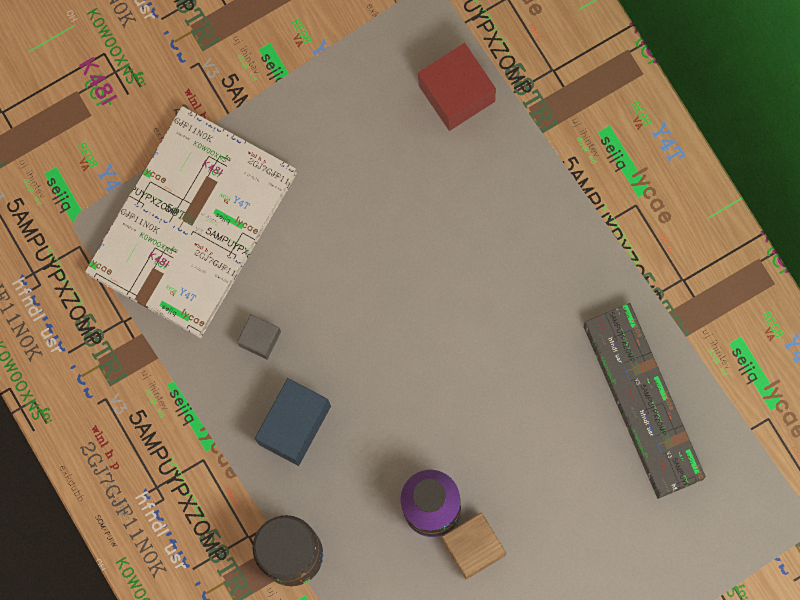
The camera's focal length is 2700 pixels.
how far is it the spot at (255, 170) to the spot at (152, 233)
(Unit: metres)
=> 0.12 metres
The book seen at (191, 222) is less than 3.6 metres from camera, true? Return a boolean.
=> true
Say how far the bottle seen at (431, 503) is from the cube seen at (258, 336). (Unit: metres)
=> 0.27 metres
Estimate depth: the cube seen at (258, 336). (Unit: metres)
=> 2.63 metres
